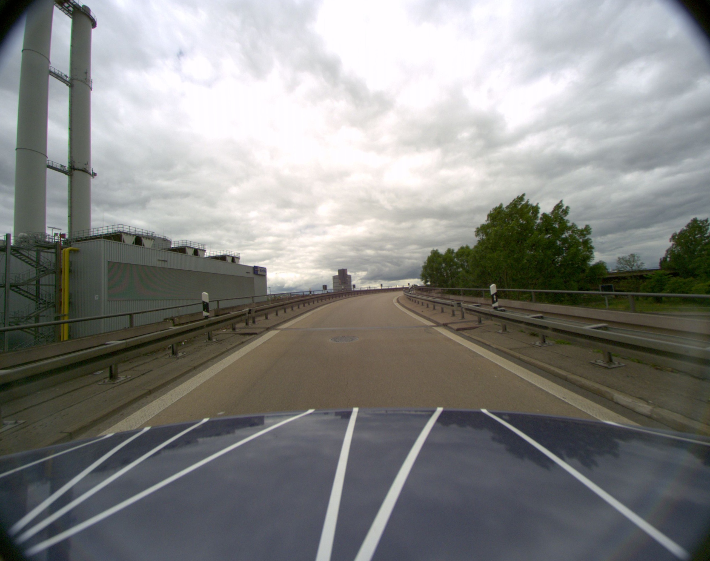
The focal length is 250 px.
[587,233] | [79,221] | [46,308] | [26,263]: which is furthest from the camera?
[79,221]

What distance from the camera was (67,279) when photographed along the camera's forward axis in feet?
100

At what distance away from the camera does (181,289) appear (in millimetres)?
41299

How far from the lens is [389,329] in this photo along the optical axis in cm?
925

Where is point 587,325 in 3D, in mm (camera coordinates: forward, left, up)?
(5135, -4755, -875)

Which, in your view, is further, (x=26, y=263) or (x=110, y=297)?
(x=26, y=263)

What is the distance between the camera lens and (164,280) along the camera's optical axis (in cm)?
3857

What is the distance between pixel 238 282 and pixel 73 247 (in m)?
25.4

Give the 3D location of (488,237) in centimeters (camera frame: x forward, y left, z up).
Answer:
(1428, -757, 261)

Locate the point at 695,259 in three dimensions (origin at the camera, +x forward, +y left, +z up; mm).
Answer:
(47249, -64306, 4571)

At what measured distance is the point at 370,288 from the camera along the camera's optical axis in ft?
135

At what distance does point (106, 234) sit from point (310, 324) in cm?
4236

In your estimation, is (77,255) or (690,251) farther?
(690,251)

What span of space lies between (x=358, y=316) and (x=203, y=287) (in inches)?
1688

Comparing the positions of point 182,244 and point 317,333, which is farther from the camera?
point 182,244

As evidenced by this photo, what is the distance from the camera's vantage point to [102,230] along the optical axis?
35256mm

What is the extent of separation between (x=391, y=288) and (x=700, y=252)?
5868 cm

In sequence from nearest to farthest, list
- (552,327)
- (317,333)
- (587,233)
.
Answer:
(552,327) < (317,333) < (587,233)

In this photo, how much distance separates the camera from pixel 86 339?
31.1 meters

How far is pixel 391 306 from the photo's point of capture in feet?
61.1

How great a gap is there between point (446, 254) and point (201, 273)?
42.1 metres

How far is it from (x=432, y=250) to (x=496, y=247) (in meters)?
19.3

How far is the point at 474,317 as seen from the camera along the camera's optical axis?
753 cm
